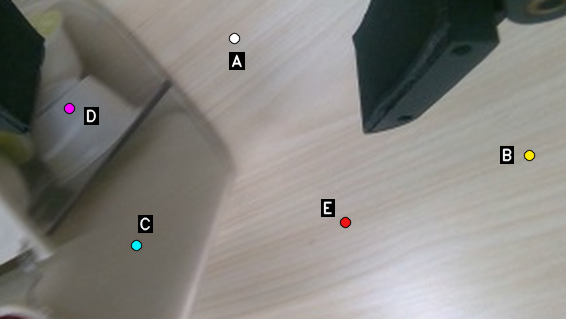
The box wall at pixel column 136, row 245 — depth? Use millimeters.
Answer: 157
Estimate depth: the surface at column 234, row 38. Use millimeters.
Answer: 202
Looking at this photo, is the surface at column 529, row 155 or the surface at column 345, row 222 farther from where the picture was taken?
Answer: surface at column 345, row 222
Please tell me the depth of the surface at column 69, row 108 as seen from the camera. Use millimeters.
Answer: 170
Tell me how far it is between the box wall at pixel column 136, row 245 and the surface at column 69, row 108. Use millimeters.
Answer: 65
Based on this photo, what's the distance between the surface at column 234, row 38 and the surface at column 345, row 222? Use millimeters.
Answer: 127
